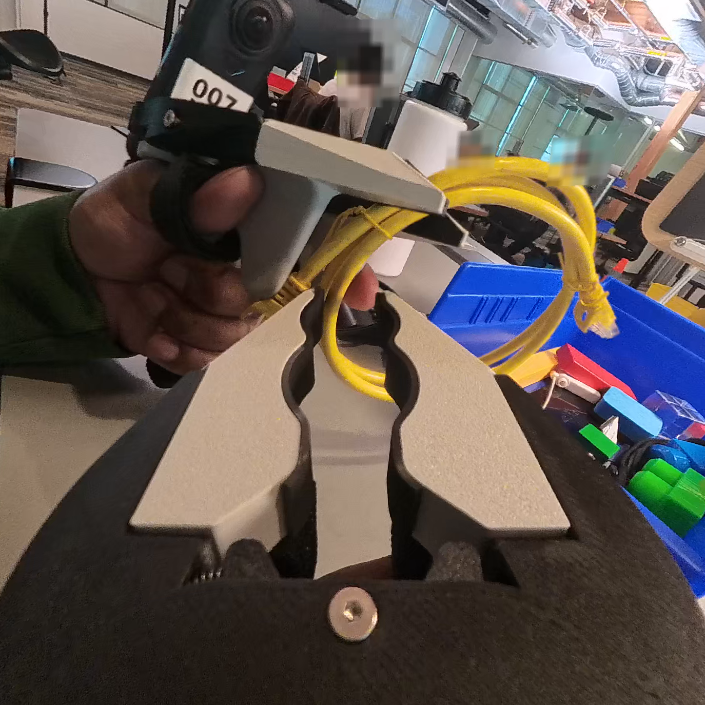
Question: If you measured straight from the white bottle located at (426, 136) to pixel (271, 166) with a ruler, what would you get?
(A) 25.3 inches
(B) 13.5 inches
Answer: (B) 13.5 inches

Question: What's the distance from my viewpoint to pixel (78, 59)?
(A) 177.8 inches
(B) 83.1 inches
(C) 380.2 inches
Answer: (A) 177.8 inches

Question: Now determine: the white bottle located at (426, 136) or pixel (271, 166), which is farther from the camera?
(A) pixel (271, 166)
(B) the white bottle located at (426, 136)
Answer: (B) the white bottle located at (426, 136)

Question: camera to pixel (623, 404) distance pls
(A) 31.3 inches
(B) 15.0 inches
Answer: (B) 15.0 inches

